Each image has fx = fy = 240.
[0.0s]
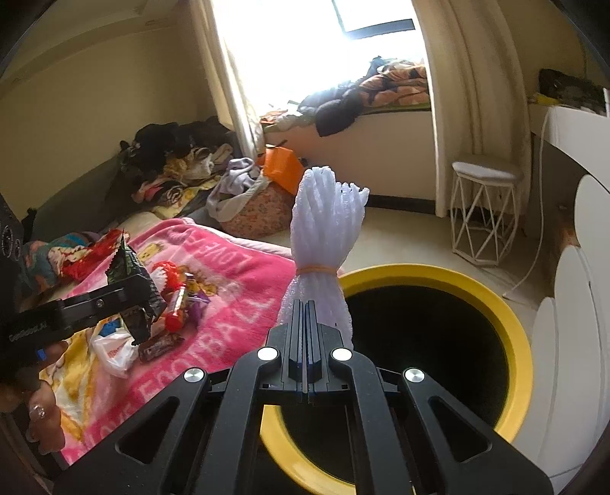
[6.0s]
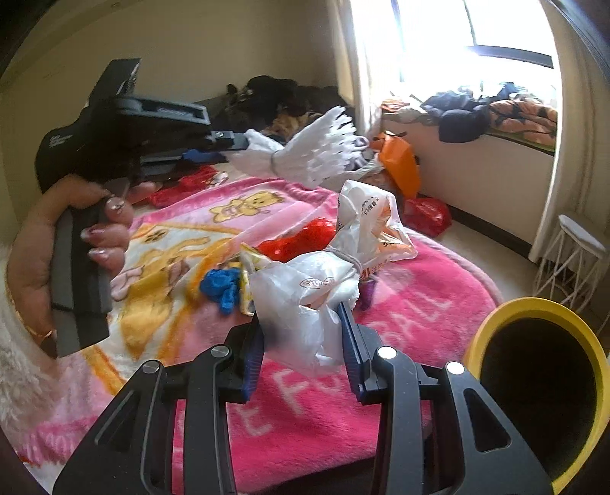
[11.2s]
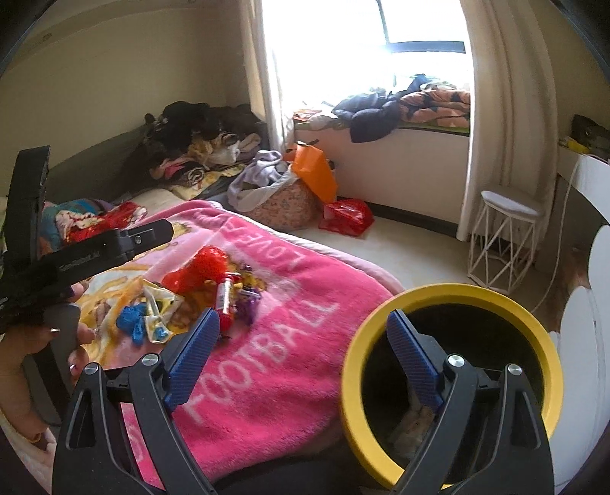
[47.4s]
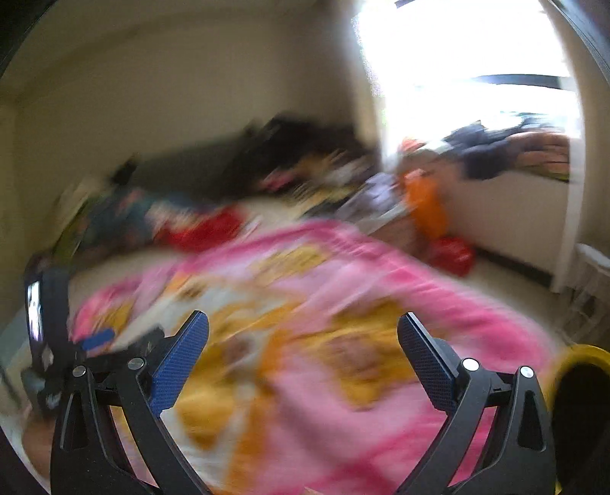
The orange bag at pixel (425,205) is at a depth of 1.37 m.
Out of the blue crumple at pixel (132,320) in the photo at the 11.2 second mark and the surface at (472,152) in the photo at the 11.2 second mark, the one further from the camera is the surface at (472,152) in the photo at the 11.2 second mark.
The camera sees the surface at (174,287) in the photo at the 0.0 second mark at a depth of 0.35 m.
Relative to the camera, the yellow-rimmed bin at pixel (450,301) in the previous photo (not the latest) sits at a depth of 0.26 m.
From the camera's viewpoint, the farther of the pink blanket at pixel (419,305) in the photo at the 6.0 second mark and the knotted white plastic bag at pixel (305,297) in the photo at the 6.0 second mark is the pink blanket.
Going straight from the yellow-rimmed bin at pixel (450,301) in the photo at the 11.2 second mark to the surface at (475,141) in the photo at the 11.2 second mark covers 0.94 m.
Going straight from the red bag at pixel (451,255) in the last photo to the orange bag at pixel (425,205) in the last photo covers 0.37 m.
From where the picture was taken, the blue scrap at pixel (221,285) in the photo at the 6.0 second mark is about 0.30 m away.
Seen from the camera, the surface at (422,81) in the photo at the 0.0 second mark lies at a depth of 0.87 m.
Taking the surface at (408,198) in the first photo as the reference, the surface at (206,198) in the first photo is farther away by 0.30 m.
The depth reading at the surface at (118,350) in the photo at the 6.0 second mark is 0.23 m.
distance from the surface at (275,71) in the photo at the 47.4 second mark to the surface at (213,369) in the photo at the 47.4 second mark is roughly 2.83 m
